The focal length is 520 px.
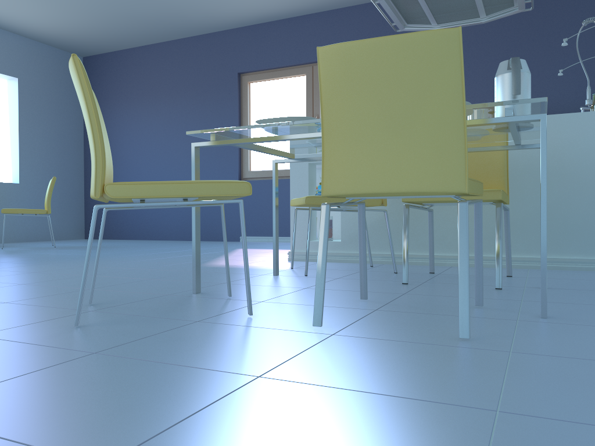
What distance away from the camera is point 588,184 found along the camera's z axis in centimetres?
259

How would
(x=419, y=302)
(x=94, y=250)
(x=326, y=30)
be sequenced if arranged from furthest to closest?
(x=326, y=30) → (x=94, y=250) → (x=419, y=302)

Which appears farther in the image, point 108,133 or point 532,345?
point 108,133

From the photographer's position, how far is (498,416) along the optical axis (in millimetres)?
712

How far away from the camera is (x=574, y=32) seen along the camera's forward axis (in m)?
4.54

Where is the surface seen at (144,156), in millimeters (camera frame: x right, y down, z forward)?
(-1970, -856, 6630)

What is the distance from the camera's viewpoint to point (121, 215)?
681 centimetres

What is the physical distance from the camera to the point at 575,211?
261cm

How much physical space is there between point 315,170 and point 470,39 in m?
2.61

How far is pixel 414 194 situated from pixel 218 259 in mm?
2387

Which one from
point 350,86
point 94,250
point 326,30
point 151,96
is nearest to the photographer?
point 350,86

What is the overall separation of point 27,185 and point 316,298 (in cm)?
607

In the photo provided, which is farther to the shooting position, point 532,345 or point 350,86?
point 350,86

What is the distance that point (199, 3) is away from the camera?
5.32m

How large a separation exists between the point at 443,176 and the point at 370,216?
1879mm

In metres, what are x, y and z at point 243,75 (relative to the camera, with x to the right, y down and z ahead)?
(-0.63, -1.74, 6.06)

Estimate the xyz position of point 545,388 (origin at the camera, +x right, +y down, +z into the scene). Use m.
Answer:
(0.40, 0.27, 0.83)

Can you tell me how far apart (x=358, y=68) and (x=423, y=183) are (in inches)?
12.4

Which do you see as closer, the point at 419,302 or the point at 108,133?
the point at 419,302

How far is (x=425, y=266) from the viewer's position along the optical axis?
9.38ft

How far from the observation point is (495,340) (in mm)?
1154

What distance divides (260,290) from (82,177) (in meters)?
5.87

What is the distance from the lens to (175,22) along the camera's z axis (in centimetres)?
585
